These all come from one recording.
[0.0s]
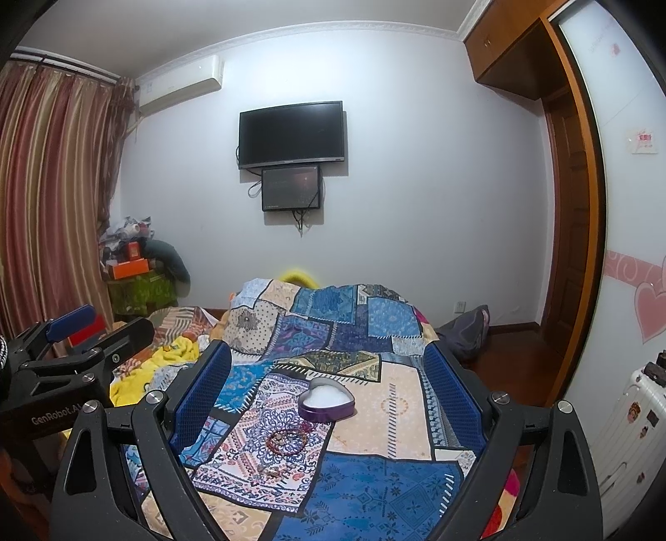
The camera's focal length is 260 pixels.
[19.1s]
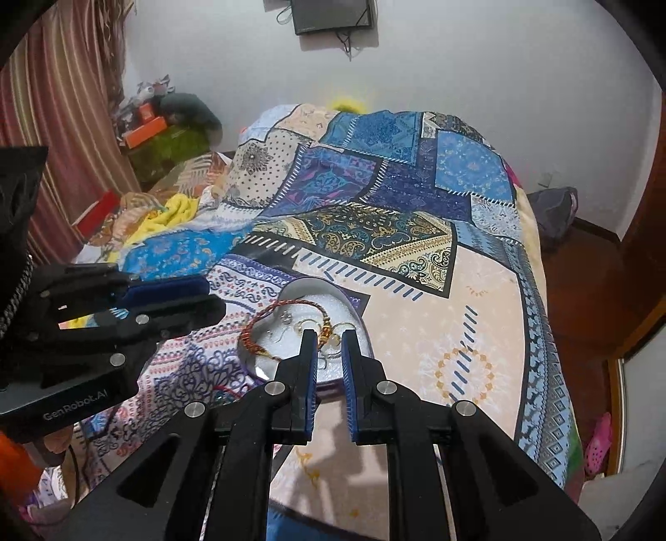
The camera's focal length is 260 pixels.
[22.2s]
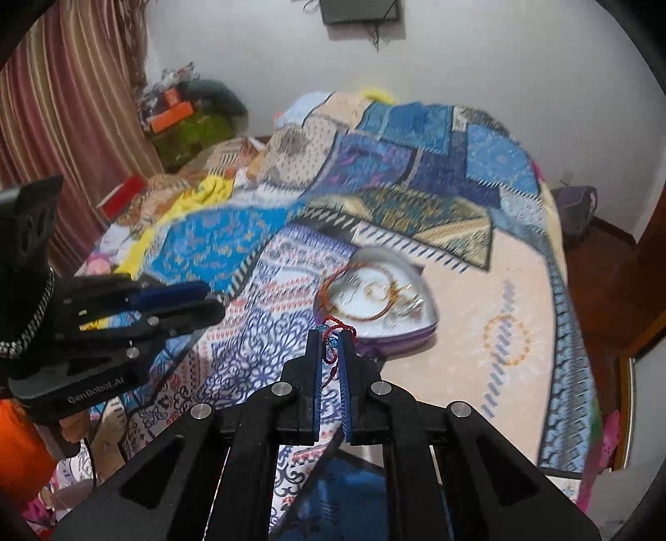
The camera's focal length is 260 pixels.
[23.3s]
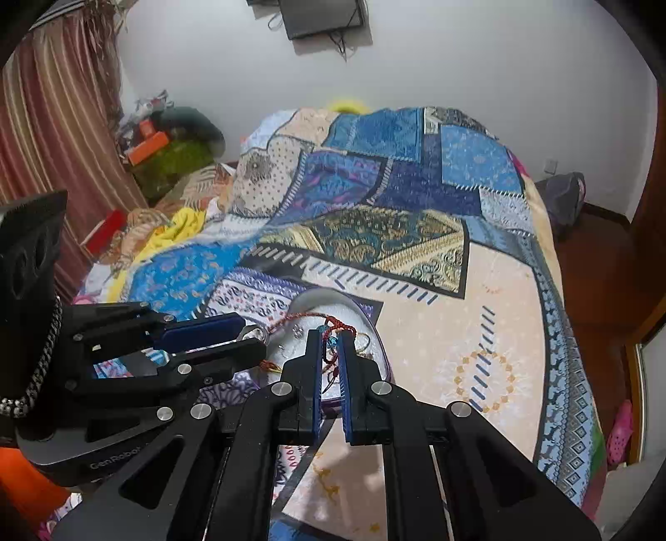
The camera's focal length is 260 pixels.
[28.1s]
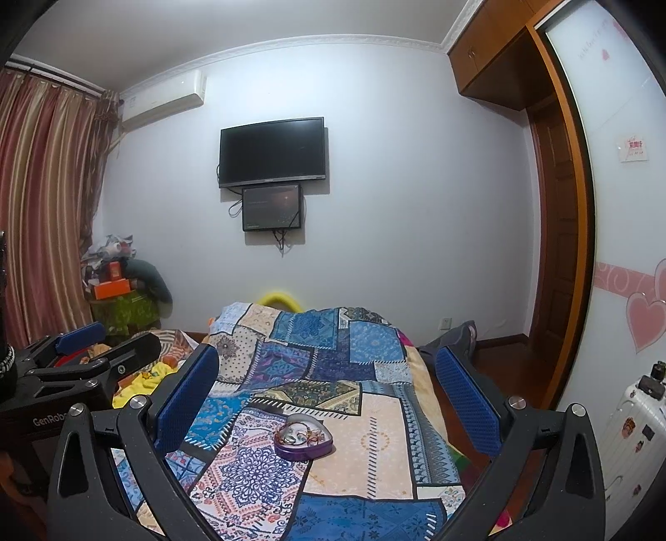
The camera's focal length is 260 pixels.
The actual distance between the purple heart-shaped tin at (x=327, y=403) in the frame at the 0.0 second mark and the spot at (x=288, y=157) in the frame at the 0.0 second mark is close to 1.52 m.
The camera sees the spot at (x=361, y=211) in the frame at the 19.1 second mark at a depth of 0.32 m.
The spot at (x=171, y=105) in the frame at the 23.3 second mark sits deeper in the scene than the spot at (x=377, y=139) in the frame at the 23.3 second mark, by 0.78 m.
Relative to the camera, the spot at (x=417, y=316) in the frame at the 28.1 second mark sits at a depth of 1.74 m.
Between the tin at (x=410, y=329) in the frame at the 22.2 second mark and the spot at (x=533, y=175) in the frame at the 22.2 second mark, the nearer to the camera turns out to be the tin at (x=410, y=329) in the frame at the 22.2 second mark.
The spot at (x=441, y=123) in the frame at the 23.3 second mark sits 0.52 m from the camera.
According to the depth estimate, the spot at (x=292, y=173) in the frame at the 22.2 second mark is 0.56 m from the camera.
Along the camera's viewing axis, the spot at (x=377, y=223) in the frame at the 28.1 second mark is 1.64 m out.
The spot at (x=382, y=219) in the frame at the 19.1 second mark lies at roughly 0.30 m from the camera.
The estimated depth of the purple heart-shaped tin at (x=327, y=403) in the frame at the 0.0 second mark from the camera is 0.42 m.
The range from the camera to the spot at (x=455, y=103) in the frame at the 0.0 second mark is 1.39 m.
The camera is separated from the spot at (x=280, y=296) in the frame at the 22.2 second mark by 0.24 m.
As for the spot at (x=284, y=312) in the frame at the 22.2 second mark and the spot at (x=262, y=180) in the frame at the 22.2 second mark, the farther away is the spot at (x=262, y=180) in the frame at the 22.2 second mark.
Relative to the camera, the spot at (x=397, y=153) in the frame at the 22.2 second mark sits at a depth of 0.54 m.
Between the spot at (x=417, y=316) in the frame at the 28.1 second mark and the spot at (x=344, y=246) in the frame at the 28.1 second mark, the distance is 0.72 m.
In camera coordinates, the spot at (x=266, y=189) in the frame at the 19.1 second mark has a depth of 0.55 m.
